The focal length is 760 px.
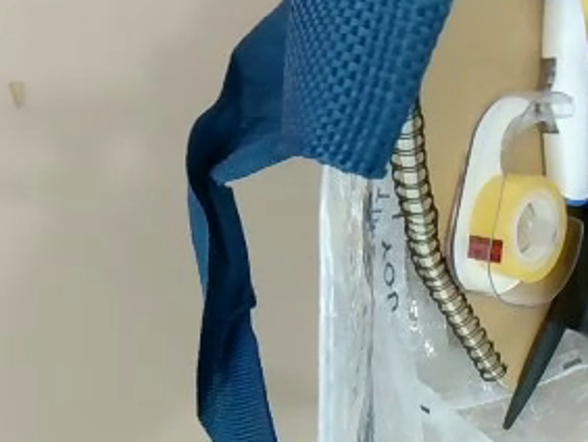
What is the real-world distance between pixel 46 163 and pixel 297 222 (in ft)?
0.399

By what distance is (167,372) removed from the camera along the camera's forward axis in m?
0.358

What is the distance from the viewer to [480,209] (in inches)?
12.62

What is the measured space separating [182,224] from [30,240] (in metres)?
0.074

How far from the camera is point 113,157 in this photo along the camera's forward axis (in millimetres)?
348

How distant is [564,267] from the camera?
1.081ft

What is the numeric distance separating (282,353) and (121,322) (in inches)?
3.11

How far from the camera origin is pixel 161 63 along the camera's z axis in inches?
13.61

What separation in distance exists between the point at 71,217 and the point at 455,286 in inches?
7.08

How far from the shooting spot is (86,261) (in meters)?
0.351

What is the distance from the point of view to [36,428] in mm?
356

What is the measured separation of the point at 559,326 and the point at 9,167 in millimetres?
265

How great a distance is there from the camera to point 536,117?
0.329 m

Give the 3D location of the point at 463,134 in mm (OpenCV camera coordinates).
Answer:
(78, -41, 343)

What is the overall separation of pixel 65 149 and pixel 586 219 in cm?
23.9

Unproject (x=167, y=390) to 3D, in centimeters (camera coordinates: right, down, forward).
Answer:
(-6.2, 8.2, 35.9)

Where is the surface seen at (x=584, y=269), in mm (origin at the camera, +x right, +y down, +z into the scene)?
(126, 18, 311)

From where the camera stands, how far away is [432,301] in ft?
1.068
